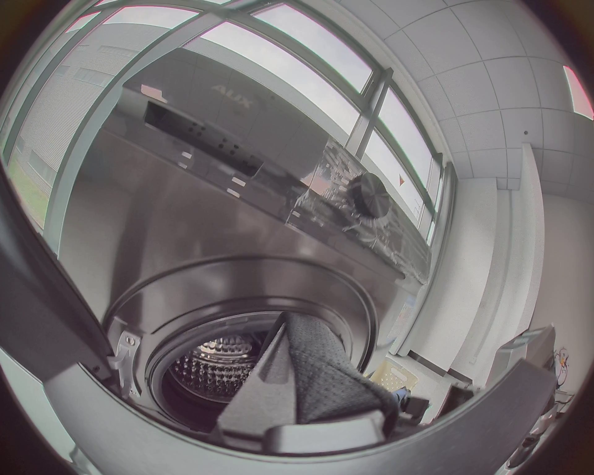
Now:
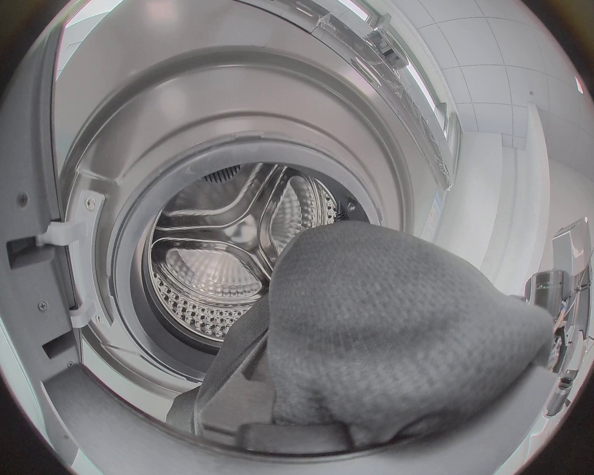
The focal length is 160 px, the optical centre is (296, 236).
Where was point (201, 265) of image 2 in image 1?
hidden
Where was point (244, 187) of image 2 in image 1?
hidden
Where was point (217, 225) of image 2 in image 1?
hidden
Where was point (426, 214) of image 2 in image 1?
[394, 317]
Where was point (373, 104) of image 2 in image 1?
[342, 264]
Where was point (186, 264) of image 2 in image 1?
hidden
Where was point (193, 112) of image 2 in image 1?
[196, 302]
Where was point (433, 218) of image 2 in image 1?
[404, 314]
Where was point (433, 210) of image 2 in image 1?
[404, 309]
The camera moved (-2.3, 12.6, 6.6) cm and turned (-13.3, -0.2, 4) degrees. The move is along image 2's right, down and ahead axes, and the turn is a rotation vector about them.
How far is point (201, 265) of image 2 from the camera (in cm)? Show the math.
Match in image 1: hidden, so can't triangulate
Estimated depth ≈ 38.9 cm
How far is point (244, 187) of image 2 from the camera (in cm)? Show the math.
Match in image 1: hidden, so can't triangulate
Estimated depth ≈ 37.7 cm
